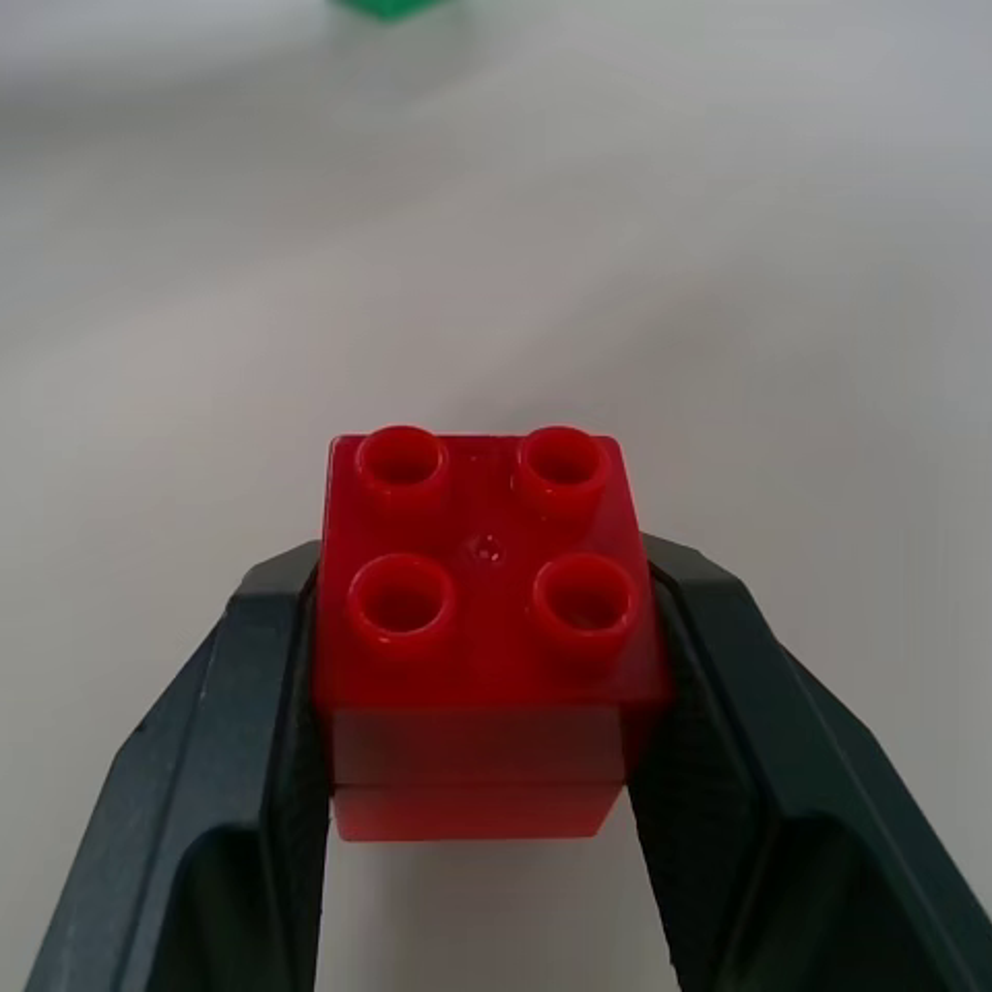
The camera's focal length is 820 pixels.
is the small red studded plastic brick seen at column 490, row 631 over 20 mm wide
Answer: Yes.
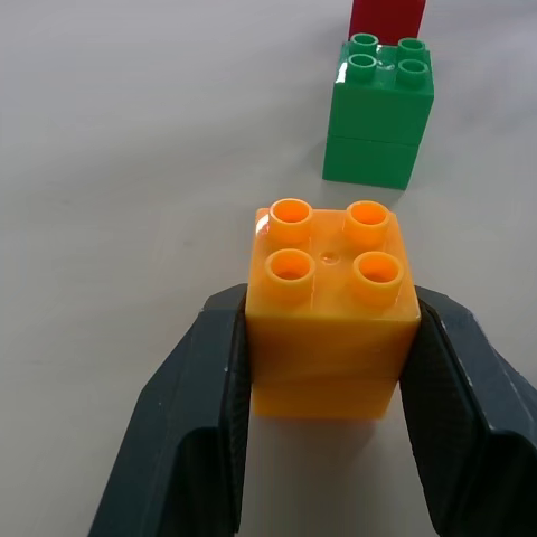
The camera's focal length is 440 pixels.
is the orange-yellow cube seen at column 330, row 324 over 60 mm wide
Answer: No.
